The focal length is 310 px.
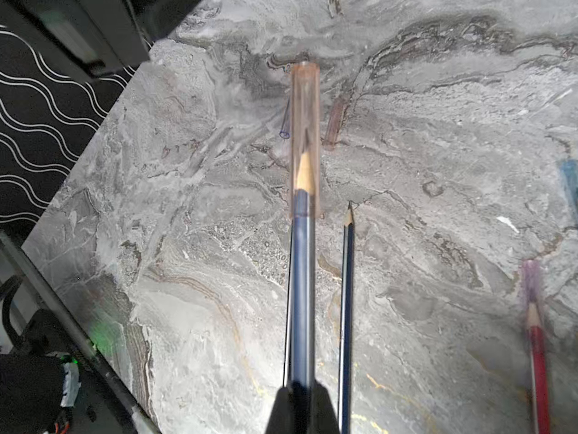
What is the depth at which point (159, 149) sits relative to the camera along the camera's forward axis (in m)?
0.39

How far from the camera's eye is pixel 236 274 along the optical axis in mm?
267

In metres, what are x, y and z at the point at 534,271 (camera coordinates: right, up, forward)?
(0.143, -0.030, 0.169)

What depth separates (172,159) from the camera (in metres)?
0.37

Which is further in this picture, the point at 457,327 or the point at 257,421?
the point at 257,421

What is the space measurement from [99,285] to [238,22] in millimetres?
340

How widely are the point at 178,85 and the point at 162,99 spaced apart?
29 millimetres

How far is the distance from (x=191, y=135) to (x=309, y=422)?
344mm

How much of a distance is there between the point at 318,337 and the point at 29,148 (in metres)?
0.51

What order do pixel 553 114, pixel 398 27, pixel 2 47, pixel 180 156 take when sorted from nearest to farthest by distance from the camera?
pixel 553 114, pixel 398 27, pixel 180 156, pixel 2 47

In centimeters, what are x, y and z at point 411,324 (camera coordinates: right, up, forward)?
(7.9, -6.4, 18.9)

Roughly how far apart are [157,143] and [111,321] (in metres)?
0.20

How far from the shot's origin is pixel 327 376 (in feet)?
0.66

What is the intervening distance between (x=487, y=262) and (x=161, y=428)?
264mm

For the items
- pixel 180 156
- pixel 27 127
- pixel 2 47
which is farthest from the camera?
pixel 27 127

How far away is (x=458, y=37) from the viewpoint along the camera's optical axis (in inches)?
10.07

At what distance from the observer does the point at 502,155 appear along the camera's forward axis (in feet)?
0.67

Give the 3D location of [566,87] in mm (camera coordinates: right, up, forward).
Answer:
(189, 82, 201)

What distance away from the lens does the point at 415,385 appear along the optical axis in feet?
0.58

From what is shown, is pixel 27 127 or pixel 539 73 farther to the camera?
pixel 27 127

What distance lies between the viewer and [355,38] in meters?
0.31

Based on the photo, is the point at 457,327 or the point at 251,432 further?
the point at 251,432

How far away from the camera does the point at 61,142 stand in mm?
508
